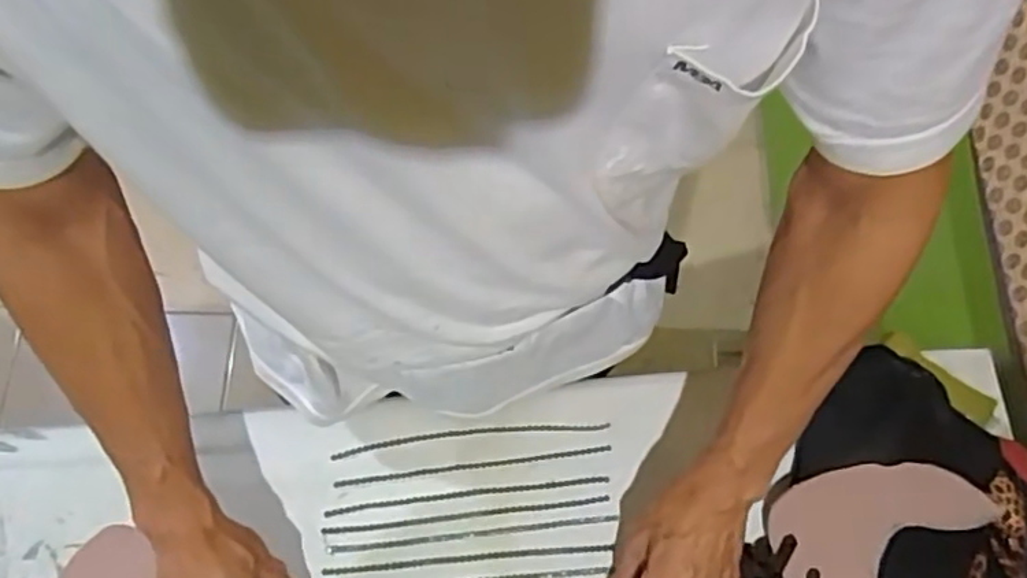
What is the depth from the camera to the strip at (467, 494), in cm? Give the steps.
Edges: (324, 513), (609, 477)
Actual span across the line of sight ≈ 24.1 cm
Span in pixels = √((609 - 324)² + (513 - 477)²) = 287 px
Focal length ≈ 770 px
Distance = focal length · actual span / span in pixels = 770 · 24.1 / 287 = 64.7 cm
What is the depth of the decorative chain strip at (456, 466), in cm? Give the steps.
Edges: (333, 484), (610, 447)
Actual span across the line of sight ≈ 23.7 cm
Span in pixels = √((610 - 333)² + (484 - 447)²) = 279 px
Distance = focal length · actual span / span in pixels = 770 · 23.7 / 279 = 65.4 cm
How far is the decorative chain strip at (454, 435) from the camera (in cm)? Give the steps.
Edges: (330, 455), (609, 423)
Actual span across the line of sight ≈ 23.9 cm
Span in pixels = √((609 - 330)² + (455 - 423)²) = 281 px
Distance = focal length · actual span / span in pixels = 770 · 23.9 / 281 = 65.5 cm
